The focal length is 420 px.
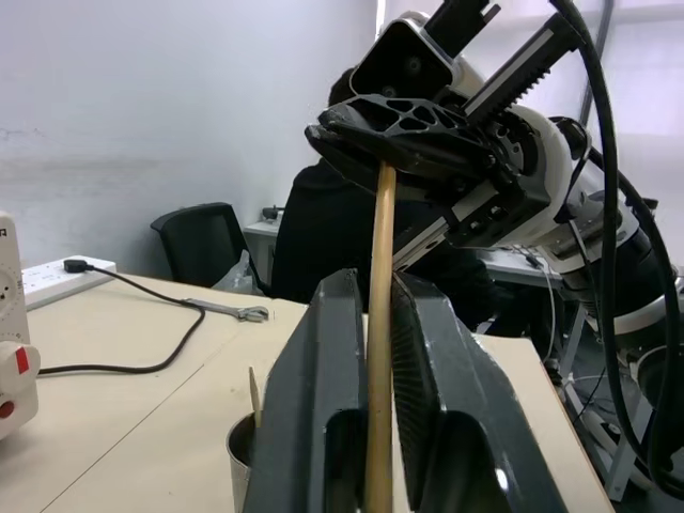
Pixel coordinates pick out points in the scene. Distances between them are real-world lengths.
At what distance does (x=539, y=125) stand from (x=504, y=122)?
0.020 m

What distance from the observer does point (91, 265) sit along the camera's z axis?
0.714 metres

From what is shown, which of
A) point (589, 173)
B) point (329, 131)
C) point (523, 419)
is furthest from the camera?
point (589, 173)

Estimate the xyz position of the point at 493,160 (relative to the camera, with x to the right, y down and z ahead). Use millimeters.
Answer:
(61, -37, 157)

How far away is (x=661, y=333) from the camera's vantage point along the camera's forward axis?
25.8 centimetres

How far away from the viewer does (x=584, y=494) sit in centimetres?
36.8

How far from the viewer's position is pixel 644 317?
0.259 meters

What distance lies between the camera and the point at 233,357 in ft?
1.735

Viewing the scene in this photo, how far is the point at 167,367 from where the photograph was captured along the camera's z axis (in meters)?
0.487

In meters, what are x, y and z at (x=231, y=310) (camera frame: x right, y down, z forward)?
(-0.156, 0.079, 0.650)

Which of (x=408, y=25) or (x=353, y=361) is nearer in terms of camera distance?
(x=353, y=361)

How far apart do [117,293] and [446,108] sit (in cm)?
66.9

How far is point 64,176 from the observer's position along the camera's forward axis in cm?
79.3

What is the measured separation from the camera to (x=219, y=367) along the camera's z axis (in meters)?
0.502

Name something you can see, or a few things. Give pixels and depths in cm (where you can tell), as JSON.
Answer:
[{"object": "office chair", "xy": [210, 241]}, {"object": "stick", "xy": [377, 321], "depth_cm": 8.4}]

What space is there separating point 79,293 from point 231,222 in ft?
2.080

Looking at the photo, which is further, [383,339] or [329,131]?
[329,131]

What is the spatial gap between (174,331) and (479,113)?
52.4 centimetres
